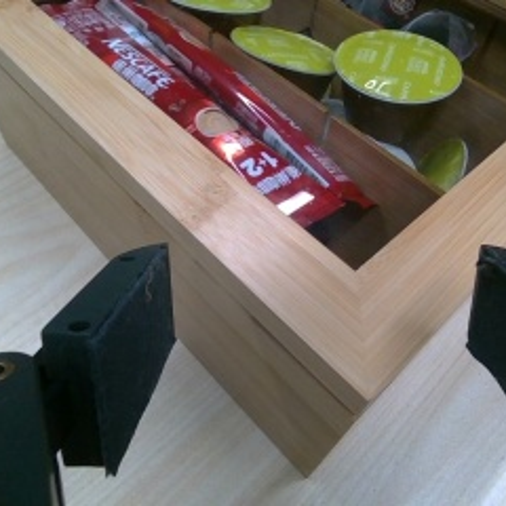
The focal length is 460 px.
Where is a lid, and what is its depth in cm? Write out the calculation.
Pixel: (401, 68)
Edge pixels: (335, 54), (461, 79)
Size in pixels = sqrt((461 - 335)**2 + (79 - 54)**2) = 128 px
Real size ~ 5.3 cm
Distance from the camera = focal length * real size / size in pixels = 460 * 5.3 / 128 = 19.0 cm
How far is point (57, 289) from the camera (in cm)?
20.0
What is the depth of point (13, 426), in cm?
5.4
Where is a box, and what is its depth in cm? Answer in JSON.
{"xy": [310, 313], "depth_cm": 10.9}
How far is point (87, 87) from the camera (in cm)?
14.9
